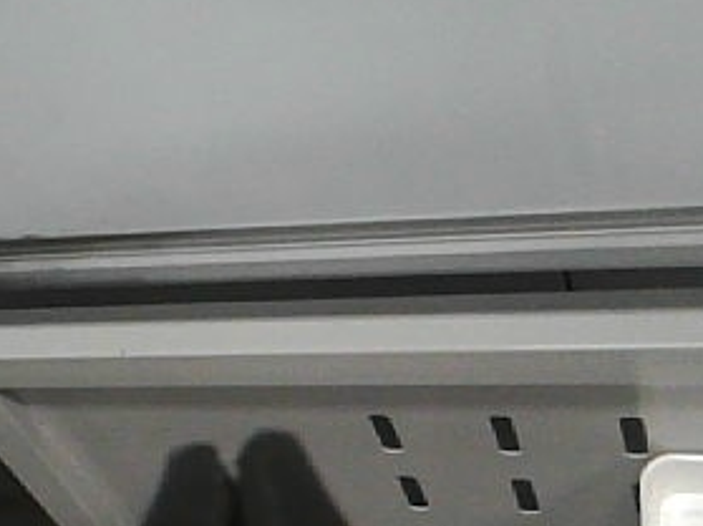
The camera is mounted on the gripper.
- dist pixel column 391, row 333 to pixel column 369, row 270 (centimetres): 3.5
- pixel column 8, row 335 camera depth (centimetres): 39.9
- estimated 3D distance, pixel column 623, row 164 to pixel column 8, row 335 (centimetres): 21.1
